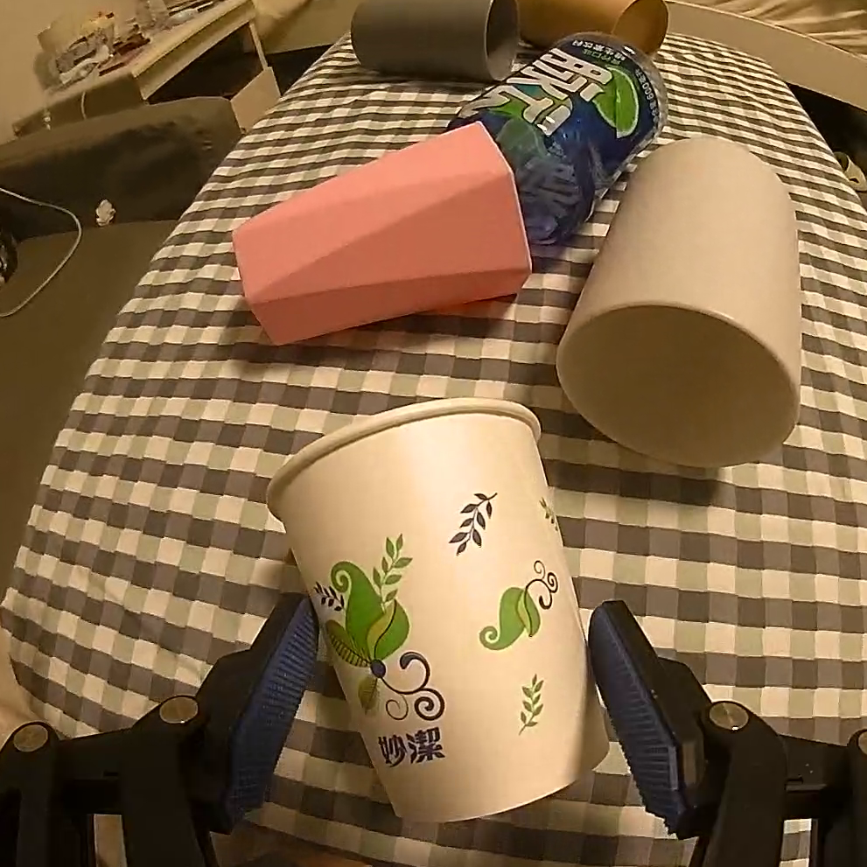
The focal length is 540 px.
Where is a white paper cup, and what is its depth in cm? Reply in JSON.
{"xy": [418, 520], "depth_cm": 9.7}
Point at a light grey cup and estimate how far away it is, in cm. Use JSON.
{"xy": [428, 30], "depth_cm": 25.4}
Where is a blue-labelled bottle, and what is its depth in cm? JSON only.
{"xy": [569, 117], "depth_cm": 16.1}
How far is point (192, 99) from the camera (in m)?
0.515
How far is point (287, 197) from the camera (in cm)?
24.4
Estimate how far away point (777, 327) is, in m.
0.112
